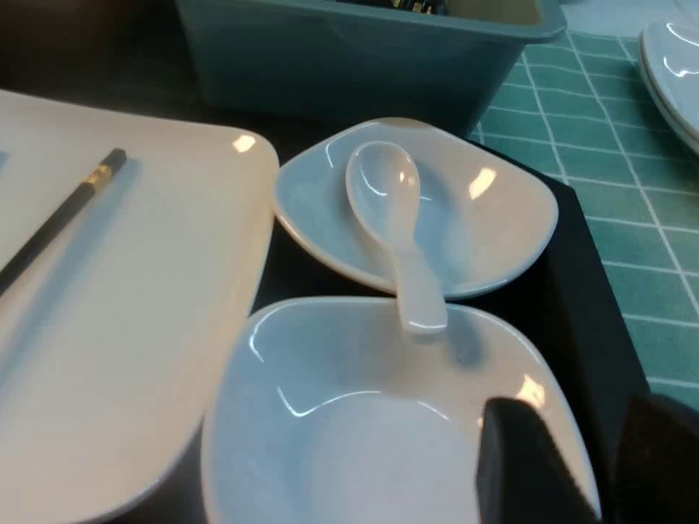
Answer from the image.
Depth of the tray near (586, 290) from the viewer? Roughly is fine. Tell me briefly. Estimated at 0.29 m.
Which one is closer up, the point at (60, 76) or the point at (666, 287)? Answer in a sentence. The closer one is the point at (666, 287).
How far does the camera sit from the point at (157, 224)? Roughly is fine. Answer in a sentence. The depth is 0.32 m.
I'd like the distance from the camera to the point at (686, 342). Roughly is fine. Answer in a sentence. It's 0.32 m away.
